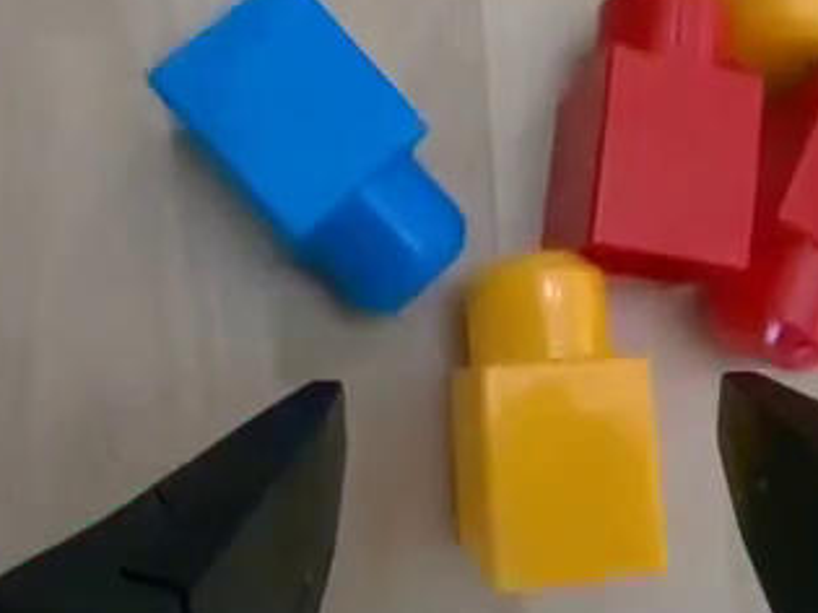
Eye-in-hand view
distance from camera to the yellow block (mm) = 142
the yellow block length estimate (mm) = 56
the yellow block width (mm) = 38
